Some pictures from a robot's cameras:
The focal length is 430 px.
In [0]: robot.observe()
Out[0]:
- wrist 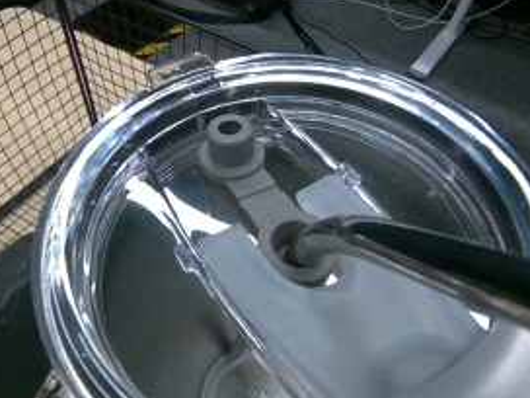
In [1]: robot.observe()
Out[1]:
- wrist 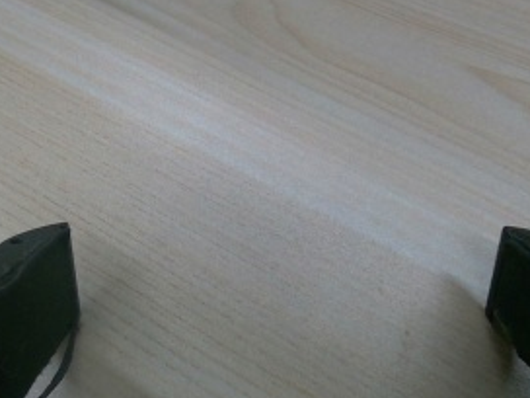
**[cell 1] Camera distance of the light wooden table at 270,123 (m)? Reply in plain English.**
Looks like 0.12 m.

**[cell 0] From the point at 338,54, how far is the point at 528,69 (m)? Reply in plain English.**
0.75 m or so.

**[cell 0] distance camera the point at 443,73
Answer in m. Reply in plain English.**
I'd say 1.60 m.

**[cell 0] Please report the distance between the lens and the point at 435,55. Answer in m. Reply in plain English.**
Roughly 1.59 m.

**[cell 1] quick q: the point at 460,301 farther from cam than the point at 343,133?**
No.

